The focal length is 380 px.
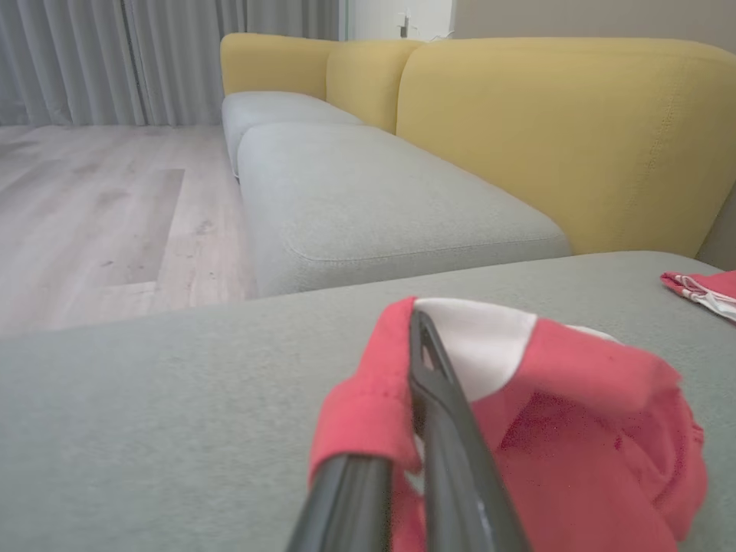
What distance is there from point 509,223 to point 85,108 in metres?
3.521

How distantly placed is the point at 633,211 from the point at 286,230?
622mm

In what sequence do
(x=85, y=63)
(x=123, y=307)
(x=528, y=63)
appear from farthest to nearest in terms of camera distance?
(x=85, y=63) > (x=123, y=307) > (x=528, y=63)

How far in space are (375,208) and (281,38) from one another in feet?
7.637

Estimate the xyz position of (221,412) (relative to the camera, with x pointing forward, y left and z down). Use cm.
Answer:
(24.7, 9.4, 8.8)

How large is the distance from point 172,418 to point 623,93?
80.1cm

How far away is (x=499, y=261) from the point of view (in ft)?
2.085

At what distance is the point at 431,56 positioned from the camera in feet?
4.183

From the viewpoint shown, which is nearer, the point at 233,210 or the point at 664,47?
the point at 664,47

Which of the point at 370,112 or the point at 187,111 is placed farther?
the point at 187,111

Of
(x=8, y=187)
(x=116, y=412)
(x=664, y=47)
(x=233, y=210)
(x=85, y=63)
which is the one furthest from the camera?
(x=85, y=63)

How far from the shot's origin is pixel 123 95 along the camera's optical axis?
9.875 ft

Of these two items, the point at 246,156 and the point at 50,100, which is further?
the point at 50,100

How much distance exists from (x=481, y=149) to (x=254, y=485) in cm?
101.0

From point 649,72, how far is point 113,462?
0.850 m

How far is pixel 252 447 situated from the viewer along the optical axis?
0.733 ft

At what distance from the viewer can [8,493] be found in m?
0.199

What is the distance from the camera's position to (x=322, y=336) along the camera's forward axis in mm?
321

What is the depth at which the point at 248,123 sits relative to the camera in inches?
59.74

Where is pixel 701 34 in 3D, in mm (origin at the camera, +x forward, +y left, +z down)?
(723, -710, -521)

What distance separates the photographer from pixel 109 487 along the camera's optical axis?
203 millimetres

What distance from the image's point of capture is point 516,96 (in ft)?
2.856

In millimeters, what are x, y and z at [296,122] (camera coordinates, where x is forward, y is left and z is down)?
(1420, 258, -562)
